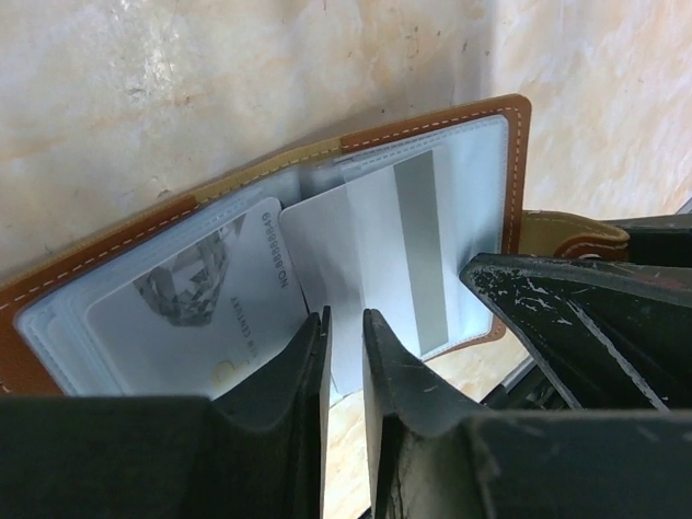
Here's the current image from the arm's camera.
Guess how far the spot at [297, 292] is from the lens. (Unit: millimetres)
The spot at [297, 292] sits about 141 mm away.
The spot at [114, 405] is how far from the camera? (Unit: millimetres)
Roughly 34 mm from the viewpoint.
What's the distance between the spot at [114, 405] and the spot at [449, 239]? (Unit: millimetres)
Looks like 138 mm.
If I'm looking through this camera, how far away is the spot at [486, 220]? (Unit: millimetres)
I'd say 163 mm.
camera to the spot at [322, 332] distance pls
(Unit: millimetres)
Looks like 123 mm.
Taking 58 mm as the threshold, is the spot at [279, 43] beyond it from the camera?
yes
